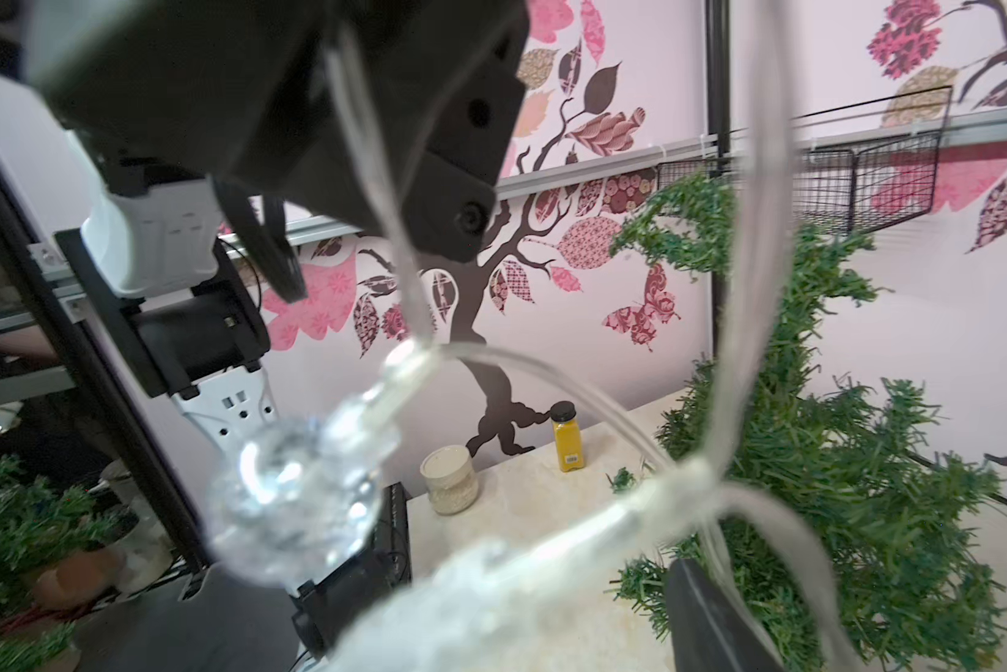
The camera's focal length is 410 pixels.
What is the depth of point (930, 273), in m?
0.570
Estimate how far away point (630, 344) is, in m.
0.873
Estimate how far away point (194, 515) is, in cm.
64.4
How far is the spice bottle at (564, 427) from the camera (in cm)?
67.1
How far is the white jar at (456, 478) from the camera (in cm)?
61.9
